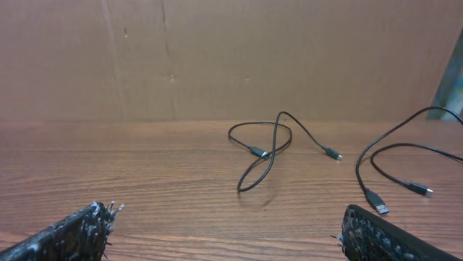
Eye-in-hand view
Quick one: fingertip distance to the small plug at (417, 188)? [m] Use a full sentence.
The Euclidean distance from the gripper fingertips to the small plug at (417, 188) is 0.408 metres.
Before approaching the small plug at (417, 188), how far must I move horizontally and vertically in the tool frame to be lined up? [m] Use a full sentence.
Aligning the claw with the small plug at (417, 188) in the tool frame takes 0.296 metres to the right and 0.166 metres down.
